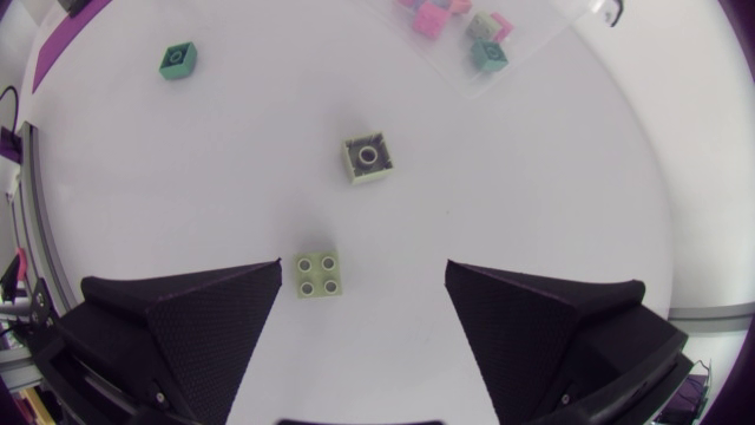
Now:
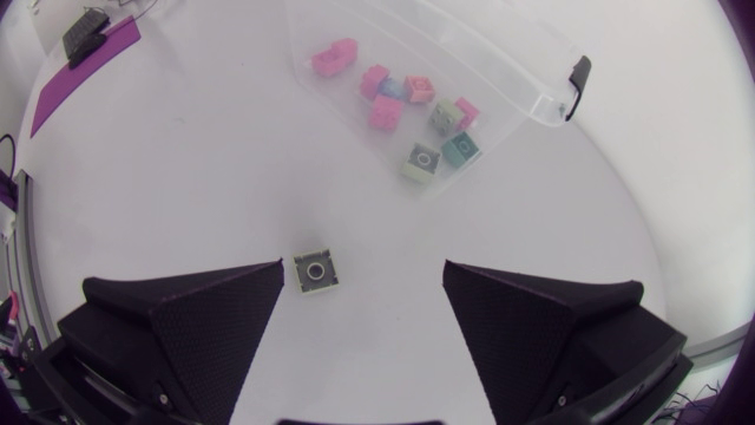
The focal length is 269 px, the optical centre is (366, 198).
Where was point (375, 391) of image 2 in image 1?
[425, 292]
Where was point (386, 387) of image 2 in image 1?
[435, 288]
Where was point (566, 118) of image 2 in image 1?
[612, 24]
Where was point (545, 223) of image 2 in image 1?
[574, 141]
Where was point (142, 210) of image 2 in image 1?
[164, 118]
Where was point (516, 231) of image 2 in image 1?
[549, 143]
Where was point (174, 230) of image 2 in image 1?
[203, 131]
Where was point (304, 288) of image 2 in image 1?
[356, 174]
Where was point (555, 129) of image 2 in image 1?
[579, 60]
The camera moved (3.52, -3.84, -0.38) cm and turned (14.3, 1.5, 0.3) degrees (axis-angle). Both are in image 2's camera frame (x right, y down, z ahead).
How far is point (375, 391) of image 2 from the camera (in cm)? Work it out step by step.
Same point in image 1: (425, 292)
Lens distortion: too large to triangulate
Depth ≈ 18.3 cm
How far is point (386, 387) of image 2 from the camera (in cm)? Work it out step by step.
Same point in image 1: (435, 288)
Lens distortion: too large to triangulate
Depth ≈ 18.6 cm
